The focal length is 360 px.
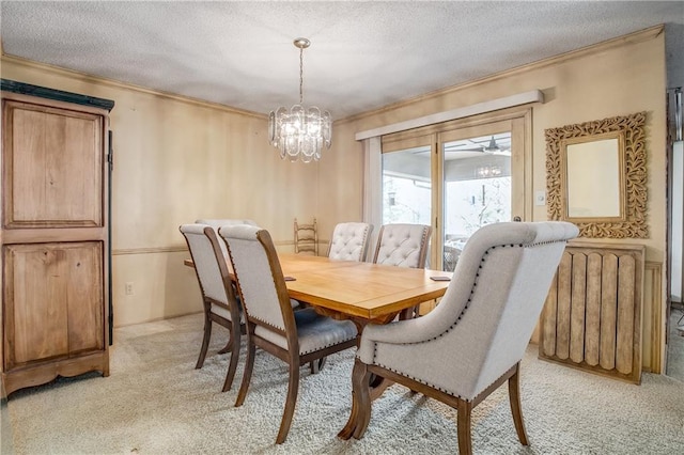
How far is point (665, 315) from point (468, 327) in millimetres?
2145

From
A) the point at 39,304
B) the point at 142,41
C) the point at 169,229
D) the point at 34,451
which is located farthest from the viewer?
the point at 169,229

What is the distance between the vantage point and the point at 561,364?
2561mm

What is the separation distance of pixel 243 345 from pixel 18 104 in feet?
6.93

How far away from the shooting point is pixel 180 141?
381 centimetres

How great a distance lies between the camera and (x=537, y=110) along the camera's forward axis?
300 cm

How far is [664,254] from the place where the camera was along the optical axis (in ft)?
7.88

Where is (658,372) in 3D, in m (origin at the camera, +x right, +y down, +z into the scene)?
(2.12, 0.97, 2.41)

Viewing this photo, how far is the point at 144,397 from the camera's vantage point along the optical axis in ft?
6.72

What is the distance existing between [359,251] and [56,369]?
2145mm

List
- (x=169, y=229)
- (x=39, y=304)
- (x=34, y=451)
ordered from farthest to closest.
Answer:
(x=169, y=229)
(x=39, y=304)
(x=34, y=451)

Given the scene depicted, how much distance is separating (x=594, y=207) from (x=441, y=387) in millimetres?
2162

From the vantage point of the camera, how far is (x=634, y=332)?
2303 mm

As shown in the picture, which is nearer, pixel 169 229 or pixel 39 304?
pixel 39 304

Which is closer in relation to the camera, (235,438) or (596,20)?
(235,438)

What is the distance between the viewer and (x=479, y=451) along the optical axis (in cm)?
159

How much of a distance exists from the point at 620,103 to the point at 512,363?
7.26ft

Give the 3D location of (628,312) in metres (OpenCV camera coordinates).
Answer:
(1.85, 0.55, 2.33)

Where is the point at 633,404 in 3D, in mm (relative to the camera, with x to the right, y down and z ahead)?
(1622, 985, 2008)

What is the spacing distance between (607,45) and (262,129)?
3453 mm

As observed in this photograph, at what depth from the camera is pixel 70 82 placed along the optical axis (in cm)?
318

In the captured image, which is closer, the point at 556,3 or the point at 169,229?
the point at 556,3

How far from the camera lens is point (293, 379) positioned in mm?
1648
